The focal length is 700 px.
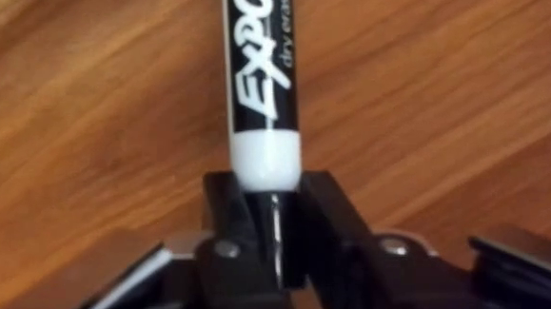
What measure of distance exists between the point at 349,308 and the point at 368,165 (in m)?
0.077

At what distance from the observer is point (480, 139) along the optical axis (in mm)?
210

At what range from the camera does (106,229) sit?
20.3 cm

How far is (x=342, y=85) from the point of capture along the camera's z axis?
202mm

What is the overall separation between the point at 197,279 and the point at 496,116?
4.64 inches

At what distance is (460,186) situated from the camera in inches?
8.36

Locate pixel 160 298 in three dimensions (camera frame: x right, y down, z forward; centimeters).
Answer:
(-2.0, 2.4, 11.7)

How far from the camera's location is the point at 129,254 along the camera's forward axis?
12.0cm

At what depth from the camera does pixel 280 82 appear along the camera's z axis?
0.542 ft

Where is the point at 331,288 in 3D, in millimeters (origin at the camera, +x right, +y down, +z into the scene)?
(11, 27, 144)

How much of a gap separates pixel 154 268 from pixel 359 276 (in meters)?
0.037

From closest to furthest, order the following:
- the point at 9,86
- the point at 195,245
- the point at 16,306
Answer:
the point at 16,306
the point at 195,245
the point at 9,86

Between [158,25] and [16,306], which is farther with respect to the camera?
[158,25]

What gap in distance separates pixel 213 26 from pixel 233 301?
107mm

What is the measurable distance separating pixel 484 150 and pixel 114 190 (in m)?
0.106

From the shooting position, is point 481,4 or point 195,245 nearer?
point 195,245

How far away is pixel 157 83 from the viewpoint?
0.642 ft

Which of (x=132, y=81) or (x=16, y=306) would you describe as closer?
(x=16, y=306)

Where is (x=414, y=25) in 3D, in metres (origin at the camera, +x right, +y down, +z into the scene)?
(0.037, -0.036, 0.201)

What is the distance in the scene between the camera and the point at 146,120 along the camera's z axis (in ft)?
0.648

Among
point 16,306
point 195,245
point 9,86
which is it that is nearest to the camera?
point 16,306

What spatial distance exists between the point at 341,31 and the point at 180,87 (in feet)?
0.155

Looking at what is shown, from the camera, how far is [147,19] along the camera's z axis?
0.192 metres
